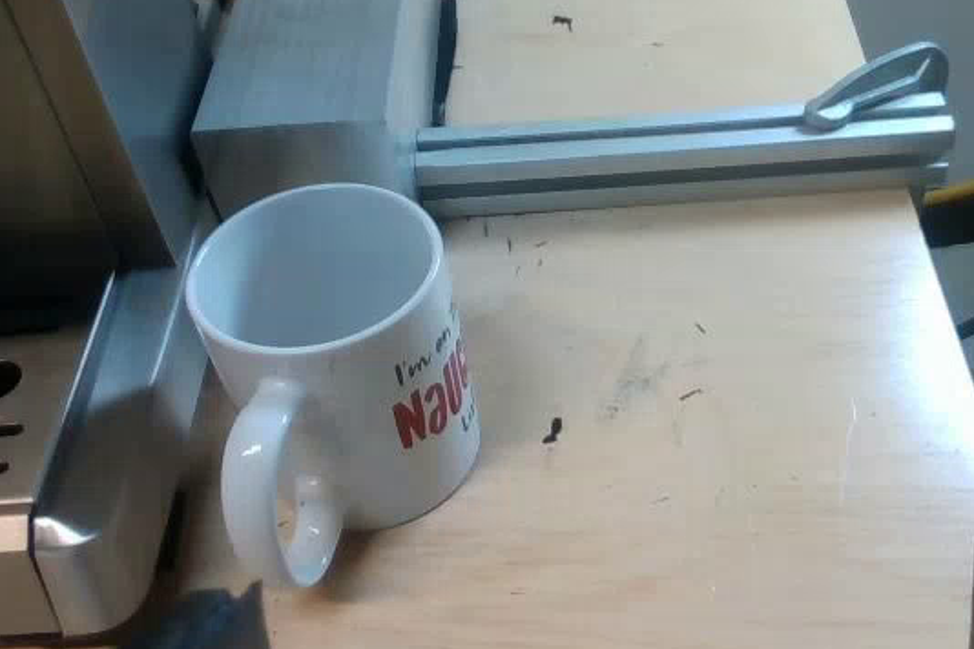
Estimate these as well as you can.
(1) Where would you grab the mug, its right or left side, to pull it in toward the middle of the image?
Solution: right
(2) Of left or right, which half of the picture lacks the mug?
Solution: right
(3) If this image were a map with north pointing up, which of the handle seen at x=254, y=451 or the mug would lie further north?
Solution: the mug
(4) If the handle were slid sideways to the nearer side edge of the photo, which edge would it reach, left or right?
Solution: left
